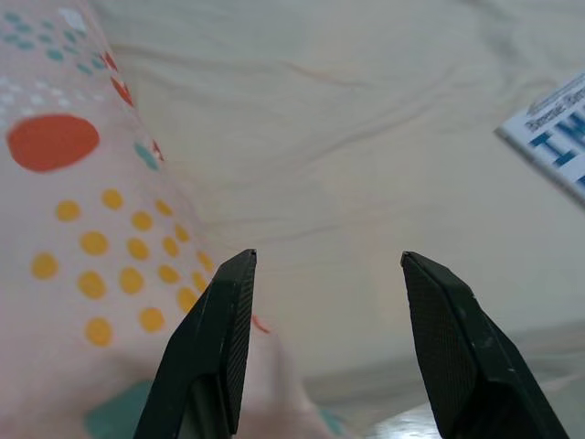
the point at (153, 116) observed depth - 46.4 centimeters.
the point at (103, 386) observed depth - 19.2 centimeters.
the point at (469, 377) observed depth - 6.9 centimeters.
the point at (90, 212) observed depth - 23.0 centimeters.
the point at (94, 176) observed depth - 24.8 centimeters.
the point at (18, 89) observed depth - 28.1 centimeters.
